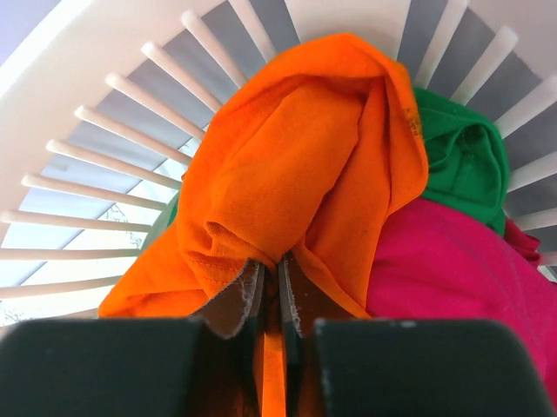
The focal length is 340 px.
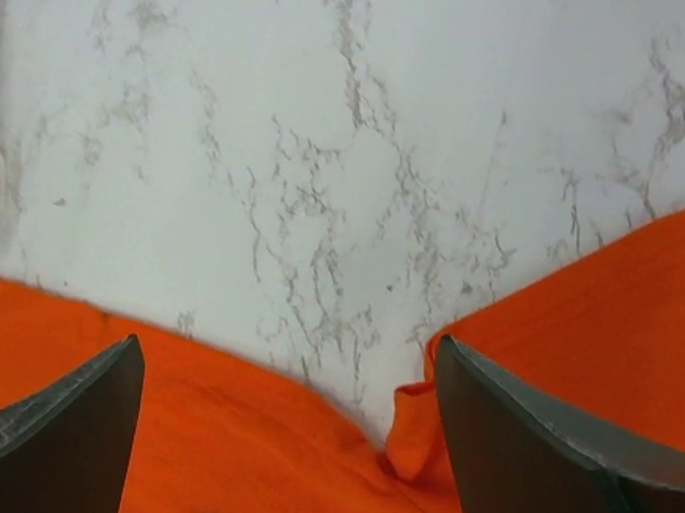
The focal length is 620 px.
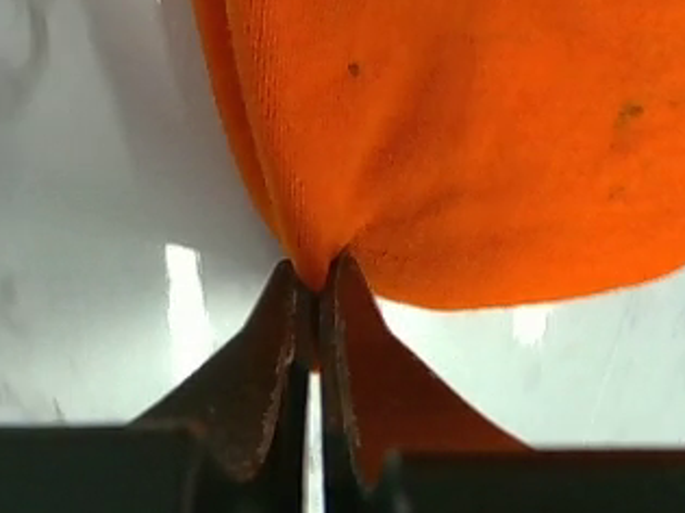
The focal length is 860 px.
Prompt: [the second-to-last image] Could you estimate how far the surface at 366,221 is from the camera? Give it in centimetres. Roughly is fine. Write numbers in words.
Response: Thirty-one centimetres.

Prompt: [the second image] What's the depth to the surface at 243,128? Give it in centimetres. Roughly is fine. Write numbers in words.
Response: Thirty-six centimetres.

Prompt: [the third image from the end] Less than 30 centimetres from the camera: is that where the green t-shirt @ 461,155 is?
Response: Yes.

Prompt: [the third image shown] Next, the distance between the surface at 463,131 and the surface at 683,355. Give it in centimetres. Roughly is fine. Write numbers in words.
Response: Fifteen centimetres.

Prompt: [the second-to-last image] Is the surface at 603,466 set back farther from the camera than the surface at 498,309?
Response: No.

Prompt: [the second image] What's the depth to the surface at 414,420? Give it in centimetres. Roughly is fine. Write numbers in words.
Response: Twenty-six centimetres.

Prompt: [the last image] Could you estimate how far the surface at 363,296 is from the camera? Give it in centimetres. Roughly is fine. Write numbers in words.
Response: Twelve centimetres.

